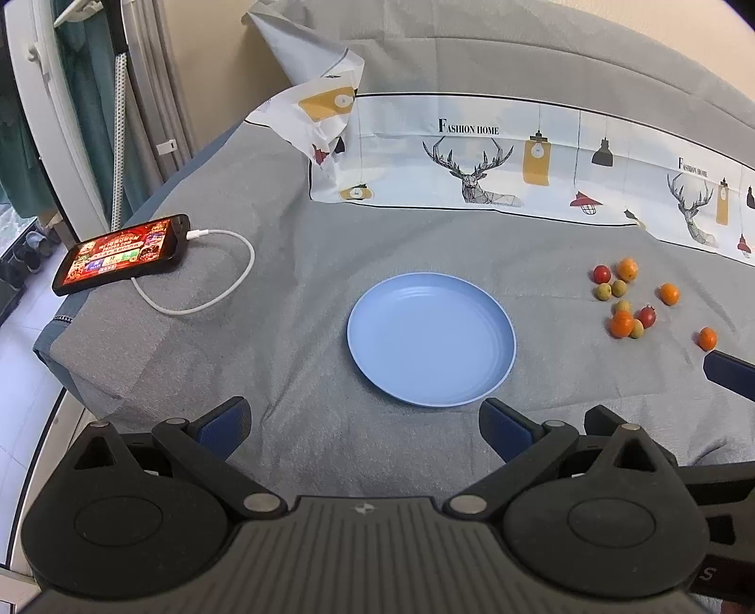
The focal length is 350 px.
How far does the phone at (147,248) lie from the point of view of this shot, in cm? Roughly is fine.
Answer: 28 centimeters
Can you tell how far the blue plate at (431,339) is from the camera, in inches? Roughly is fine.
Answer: 16 inches
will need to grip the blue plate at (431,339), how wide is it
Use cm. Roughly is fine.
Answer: 20 centimeters
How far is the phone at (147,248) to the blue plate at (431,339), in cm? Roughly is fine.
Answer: 33 centimeters
